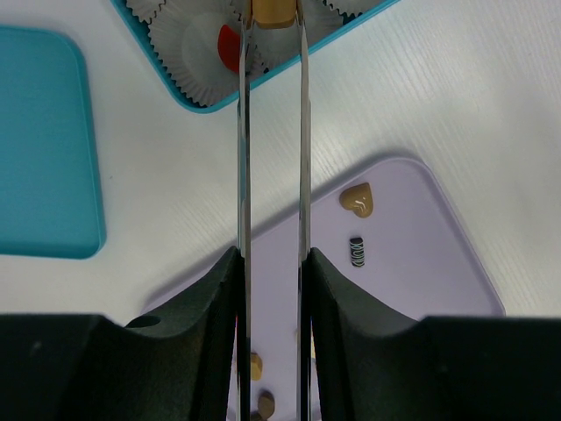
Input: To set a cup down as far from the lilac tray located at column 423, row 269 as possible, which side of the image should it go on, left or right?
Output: left
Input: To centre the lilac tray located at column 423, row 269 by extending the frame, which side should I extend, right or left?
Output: right
